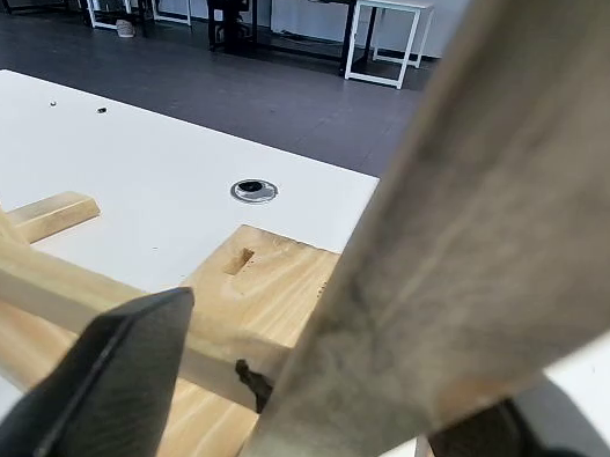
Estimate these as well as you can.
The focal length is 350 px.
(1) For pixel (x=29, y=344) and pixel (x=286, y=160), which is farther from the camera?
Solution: pixel (x=286, y=160)
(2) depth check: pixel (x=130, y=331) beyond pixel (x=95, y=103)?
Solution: no
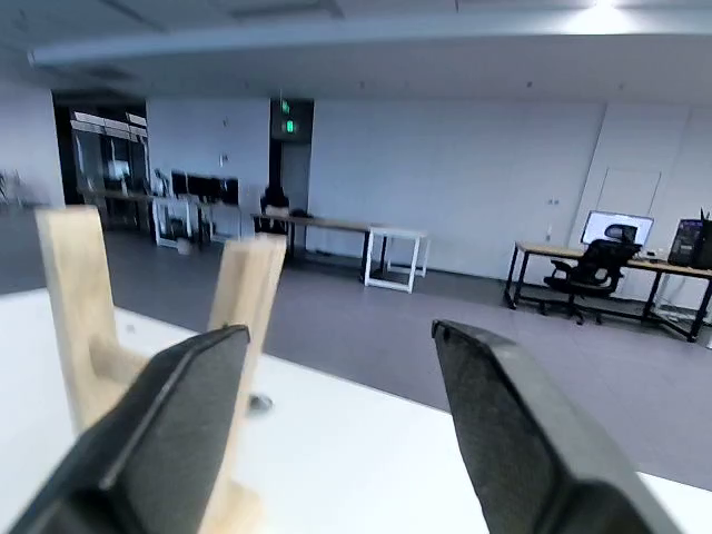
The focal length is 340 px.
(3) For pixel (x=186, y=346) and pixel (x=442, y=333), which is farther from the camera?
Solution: pixel (x=442, y=333)
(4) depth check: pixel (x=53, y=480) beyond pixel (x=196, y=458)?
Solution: no
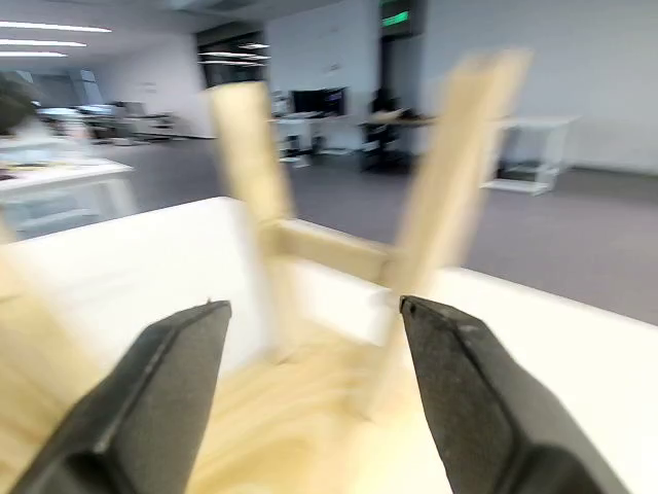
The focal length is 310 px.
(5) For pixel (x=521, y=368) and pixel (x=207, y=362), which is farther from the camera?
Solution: pixel (x=207, y=362)
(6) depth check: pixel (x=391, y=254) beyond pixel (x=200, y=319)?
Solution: yes
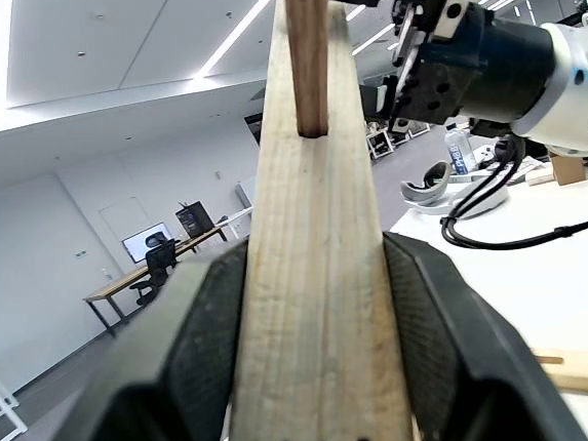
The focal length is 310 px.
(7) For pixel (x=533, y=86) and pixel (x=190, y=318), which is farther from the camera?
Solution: pixel (x=533, y=86)
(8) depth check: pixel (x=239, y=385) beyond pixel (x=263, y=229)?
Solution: no
